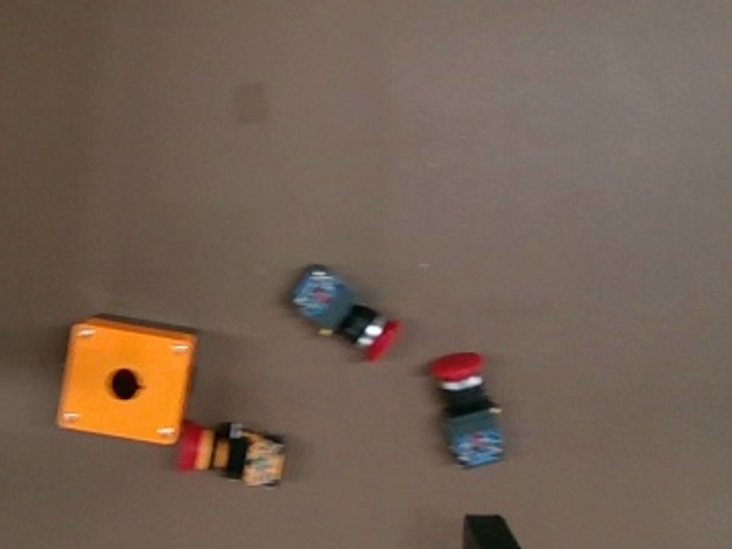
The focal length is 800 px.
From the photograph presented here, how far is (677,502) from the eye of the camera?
2.090 feet

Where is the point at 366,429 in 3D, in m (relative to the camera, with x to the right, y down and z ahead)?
(-0.001, 0.116, 0.606)

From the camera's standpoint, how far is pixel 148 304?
1.906ft

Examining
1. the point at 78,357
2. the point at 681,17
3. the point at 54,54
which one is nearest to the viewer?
the point at 78,357

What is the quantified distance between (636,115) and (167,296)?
375 millimetres

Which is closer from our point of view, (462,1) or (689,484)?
(462,1)

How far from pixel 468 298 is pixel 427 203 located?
0.252 feet

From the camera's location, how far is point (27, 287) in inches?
22.44

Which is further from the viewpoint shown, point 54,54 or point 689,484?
point 689,484

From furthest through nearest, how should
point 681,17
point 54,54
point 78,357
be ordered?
point 681,17 > point 54,54 > point 78,357

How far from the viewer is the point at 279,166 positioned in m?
0.583

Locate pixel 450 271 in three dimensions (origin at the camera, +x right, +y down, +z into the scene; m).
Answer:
(0.061, -0.003, 0.603)

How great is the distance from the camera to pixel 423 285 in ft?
1.975

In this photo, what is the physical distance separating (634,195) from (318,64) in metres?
0.255

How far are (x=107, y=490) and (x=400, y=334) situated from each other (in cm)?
25.0

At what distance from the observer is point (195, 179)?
57.7cm

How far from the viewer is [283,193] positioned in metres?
0.585

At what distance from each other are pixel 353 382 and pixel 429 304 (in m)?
0.081

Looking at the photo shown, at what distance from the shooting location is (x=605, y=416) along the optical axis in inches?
24.63

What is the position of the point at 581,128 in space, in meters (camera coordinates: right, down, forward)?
(0.159, -0.110, 0.606)

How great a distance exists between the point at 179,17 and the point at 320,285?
0.223 meters

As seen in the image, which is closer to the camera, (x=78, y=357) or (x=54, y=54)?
(x=78, y=357)

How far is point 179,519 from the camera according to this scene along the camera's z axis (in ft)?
1.956
